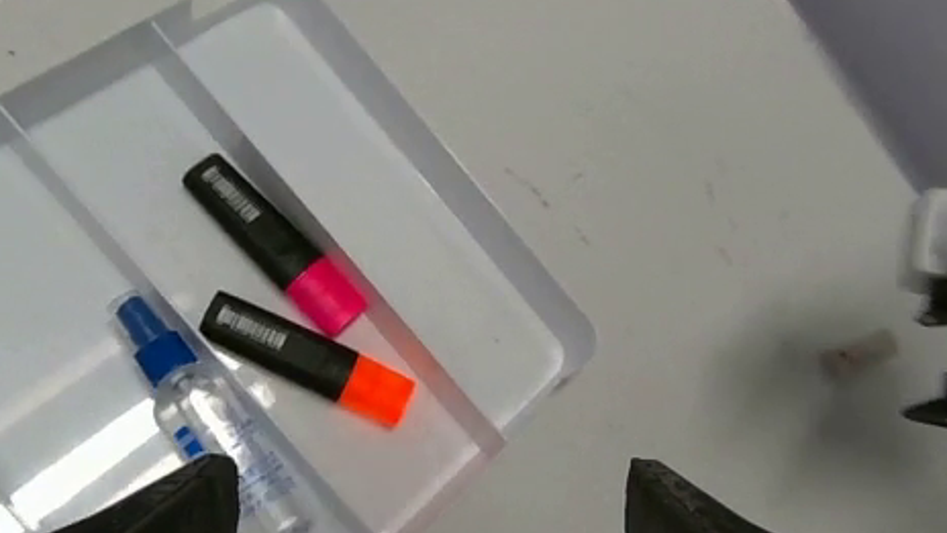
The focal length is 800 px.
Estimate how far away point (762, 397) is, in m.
0.502
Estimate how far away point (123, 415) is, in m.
0.360
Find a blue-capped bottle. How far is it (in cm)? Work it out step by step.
Location: (201, 413)
Edge pixels: (174, 444), (242, 396)
Size in the image = sqrt((242 - 174)**2 + (444 - 396)**2) = 83 px
Actual size ~ 3.8 cm
Depth = focal length * actual size / size in the image = 800 * 3.8 / 83 = 36.6 cm
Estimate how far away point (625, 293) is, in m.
0.480
